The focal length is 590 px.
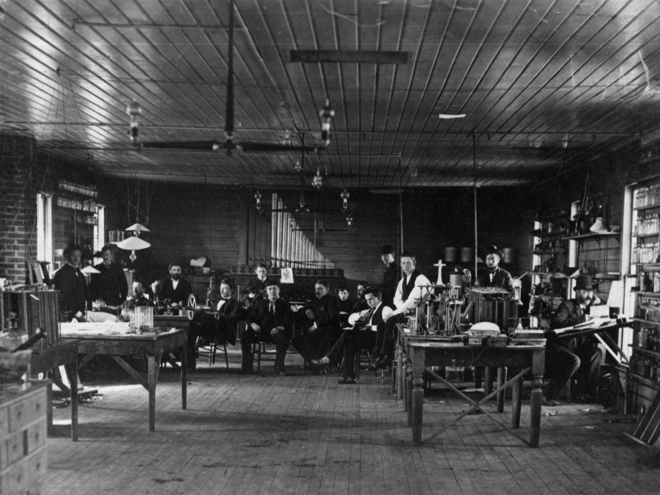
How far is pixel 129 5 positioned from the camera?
361cm

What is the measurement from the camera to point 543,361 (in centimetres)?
501

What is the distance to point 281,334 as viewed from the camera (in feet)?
27.8

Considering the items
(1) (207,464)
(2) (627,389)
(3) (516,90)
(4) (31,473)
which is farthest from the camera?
(2) (627,389)

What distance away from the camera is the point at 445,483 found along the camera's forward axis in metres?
4.08

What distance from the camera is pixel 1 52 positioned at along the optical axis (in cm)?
444

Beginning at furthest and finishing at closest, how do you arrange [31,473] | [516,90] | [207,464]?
1. [516,90]
2. [207,464]
3. [31,473]

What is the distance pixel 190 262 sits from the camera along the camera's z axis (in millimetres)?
13072

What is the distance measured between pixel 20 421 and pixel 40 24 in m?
2.58

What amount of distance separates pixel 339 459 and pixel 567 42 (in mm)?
3483

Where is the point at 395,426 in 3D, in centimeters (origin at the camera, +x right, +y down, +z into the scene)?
(62, 168, 556)

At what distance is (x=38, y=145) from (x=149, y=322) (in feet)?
9.89

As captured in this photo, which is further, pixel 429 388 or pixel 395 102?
pixel 429 388

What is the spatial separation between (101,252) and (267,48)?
646 cm

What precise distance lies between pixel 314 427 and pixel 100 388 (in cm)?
291

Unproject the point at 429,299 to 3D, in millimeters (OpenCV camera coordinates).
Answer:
(957, 507, 5713)

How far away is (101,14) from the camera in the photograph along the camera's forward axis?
3775 millimetres

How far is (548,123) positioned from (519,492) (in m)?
4.11

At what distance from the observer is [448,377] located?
796 cm

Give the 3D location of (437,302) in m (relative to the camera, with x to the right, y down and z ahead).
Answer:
(1.05, 0.53, 5.74)

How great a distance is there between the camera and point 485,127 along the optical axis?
6.72 metres

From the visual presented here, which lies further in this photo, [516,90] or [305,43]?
[516,90]
